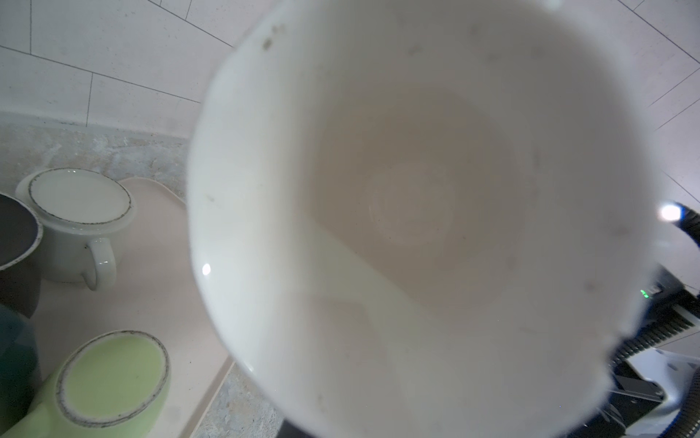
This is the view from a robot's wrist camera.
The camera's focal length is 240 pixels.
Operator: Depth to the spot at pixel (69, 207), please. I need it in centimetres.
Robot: Somewhere near 22.5 centimetres.
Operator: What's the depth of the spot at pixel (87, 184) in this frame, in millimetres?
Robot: 248 millimetres, roughly.
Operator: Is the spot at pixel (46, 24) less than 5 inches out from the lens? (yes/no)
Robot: no
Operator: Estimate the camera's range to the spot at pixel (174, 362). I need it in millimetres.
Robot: About 275 millimetres from the camera.
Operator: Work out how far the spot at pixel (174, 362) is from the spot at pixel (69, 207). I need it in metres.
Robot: It comes to 0.178 metres.
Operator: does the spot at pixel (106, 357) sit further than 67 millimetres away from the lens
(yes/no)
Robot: yes
